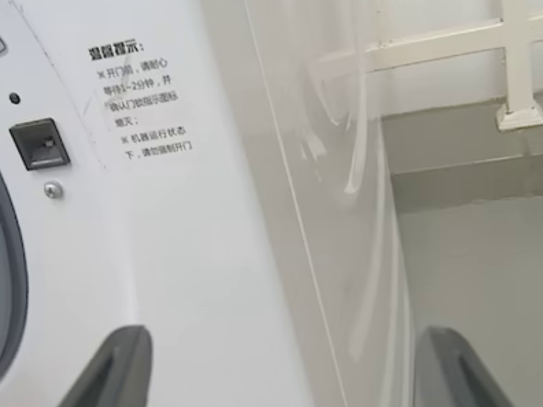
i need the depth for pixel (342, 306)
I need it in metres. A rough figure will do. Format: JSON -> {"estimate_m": 0.38}
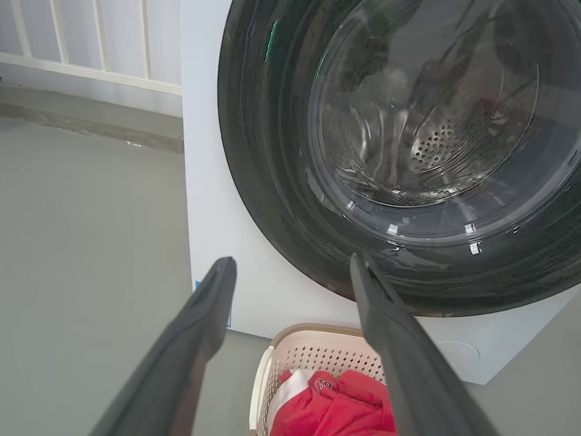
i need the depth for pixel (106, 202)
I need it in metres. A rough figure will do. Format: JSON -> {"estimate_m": 0.91}
